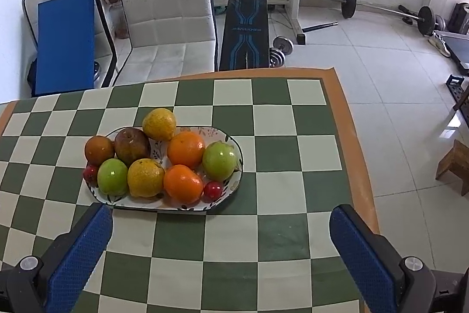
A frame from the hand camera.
Q1. Is the large green apple at (220, 158) narrower than 32 mm or not? Return a boolean.
A1. false

Q2. What displacement of the large green apple at (220, 158), in camera-frame left/right, up/down and forward/back, would make it coincide with the oval white plate at (211, 134)? Measure in mm. Use signs: + is left and down and forward.
A2. +17, -35, +70

